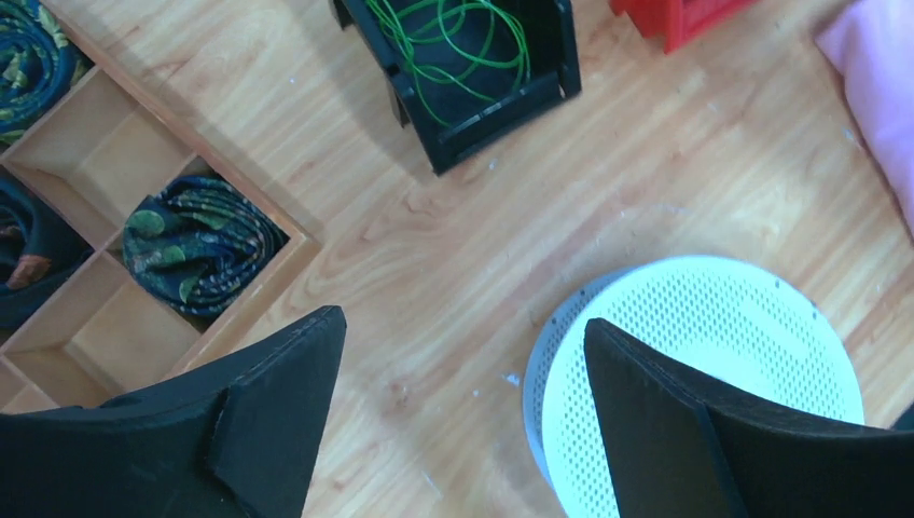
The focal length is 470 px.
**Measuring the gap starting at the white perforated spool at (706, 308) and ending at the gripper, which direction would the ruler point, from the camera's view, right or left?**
Left.

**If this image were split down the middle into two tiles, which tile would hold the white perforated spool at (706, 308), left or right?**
Right.

